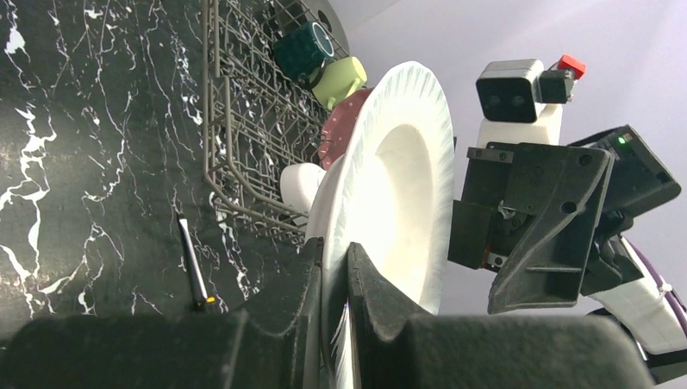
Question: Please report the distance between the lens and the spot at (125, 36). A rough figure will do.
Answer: ~424 millimetres

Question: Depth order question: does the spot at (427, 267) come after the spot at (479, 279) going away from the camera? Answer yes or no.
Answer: no

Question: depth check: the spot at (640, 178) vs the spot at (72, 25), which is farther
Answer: the spot at (72, 25)

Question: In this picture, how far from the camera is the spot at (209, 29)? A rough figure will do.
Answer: ~563 millimetres

